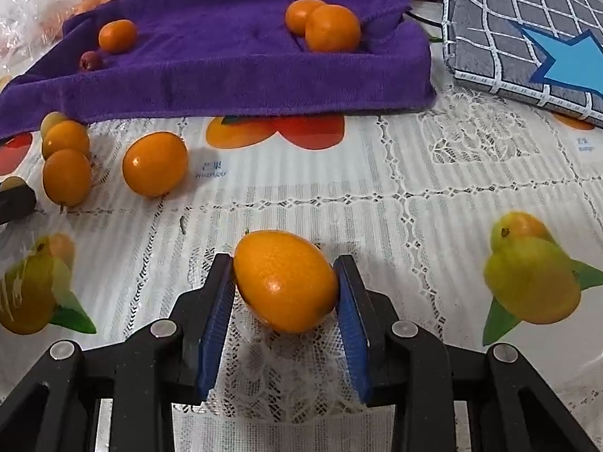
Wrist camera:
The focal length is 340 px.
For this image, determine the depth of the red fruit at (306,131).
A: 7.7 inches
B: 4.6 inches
A
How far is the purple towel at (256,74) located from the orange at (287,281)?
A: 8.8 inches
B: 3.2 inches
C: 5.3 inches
C
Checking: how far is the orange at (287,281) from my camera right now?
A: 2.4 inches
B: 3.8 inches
B
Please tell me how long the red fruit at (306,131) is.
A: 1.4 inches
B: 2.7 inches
A
